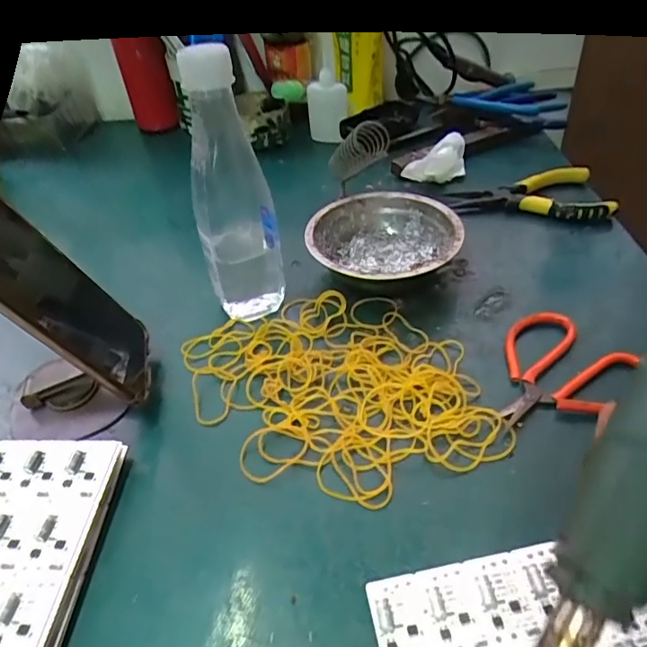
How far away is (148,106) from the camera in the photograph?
2.137ft

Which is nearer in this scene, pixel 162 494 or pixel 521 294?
pixel 162 494

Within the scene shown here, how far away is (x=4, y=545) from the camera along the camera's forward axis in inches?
10.51

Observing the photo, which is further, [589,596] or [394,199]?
[394,199]

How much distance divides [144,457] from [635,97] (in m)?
0.619

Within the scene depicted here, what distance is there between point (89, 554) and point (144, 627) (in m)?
0.051

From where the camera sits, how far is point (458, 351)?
370mm

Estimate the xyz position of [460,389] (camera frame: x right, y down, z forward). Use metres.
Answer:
(0.090, 0.044, 0.337)

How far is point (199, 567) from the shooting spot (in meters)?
0.271

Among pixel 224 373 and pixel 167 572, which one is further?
pixel 224 373

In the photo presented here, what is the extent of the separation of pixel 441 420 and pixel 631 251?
0.246 metres

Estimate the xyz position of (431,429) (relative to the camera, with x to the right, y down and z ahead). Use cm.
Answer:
(6.7, 6.6, 31.5)

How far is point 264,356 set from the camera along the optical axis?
36.8 centimetres

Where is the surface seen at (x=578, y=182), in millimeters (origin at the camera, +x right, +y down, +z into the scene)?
(237, -131, 475)

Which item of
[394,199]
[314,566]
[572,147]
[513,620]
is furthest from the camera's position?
[572,147]

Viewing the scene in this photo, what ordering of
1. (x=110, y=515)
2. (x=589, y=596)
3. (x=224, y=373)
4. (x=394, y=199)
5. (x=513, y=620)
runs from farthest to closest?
(x=394, y=199) > (x=224, y=373) > (x=110, y=515) > (x=513, y=620) > (x=589, y=596)

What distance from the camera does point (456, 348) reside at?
371 mm

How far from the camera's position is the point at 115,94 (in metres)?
0.682

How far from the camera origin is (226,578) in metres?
0.265

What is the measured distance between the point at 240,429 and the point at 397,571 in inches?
5.15

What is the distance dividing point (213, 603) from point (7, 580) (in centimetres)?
10.3

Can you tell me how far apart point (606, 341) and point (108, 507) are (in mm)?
374

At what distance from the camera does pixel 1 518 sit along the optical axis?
275mm
